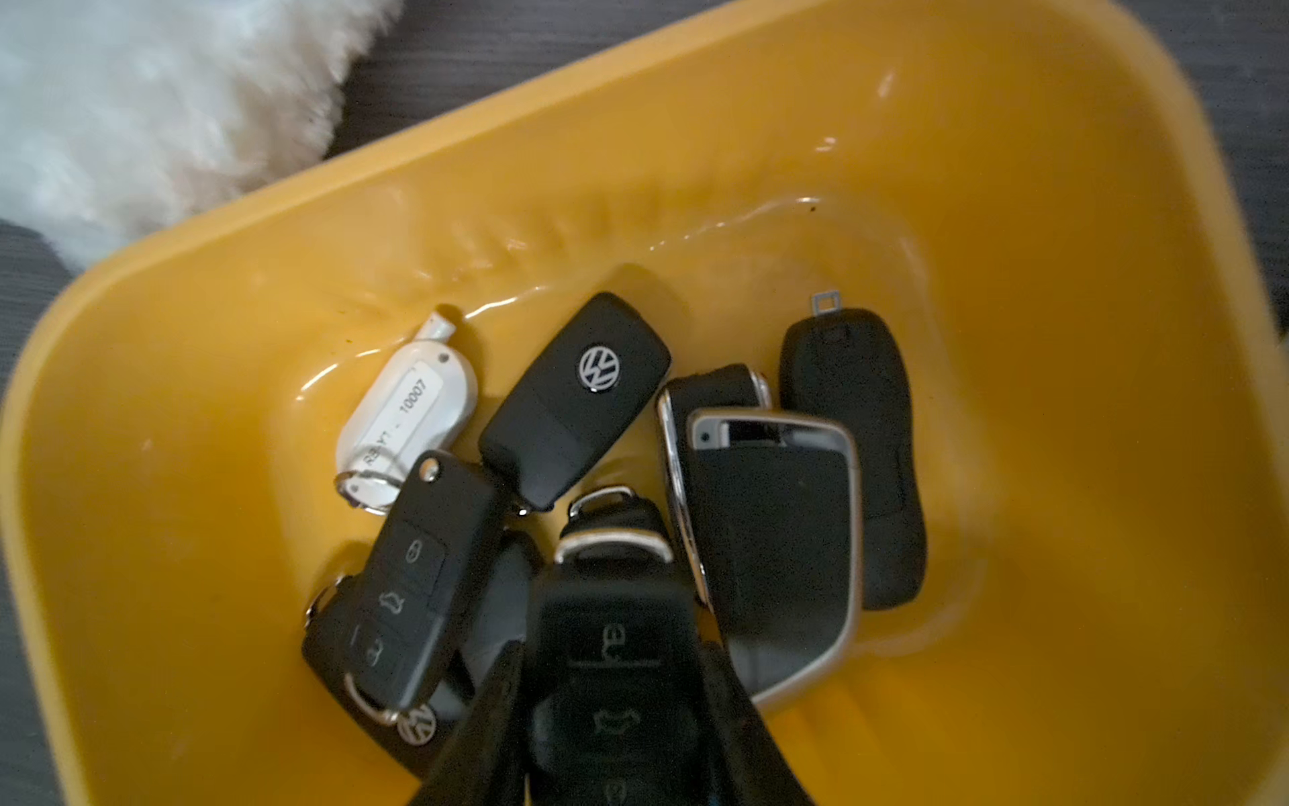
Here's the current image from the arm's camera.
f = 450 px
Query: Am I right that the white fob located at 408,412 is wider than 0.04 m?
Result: No.
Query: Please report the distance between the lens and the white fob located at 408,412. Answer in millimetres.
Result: 134 mm.
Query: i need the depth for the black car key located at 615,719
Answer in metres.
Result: 0.069 m.
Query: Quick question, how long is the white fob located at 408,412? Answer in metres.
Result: 0.052 m.
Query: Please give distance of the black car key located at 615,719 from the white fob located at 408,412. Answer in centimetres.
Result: 9.9 cm.
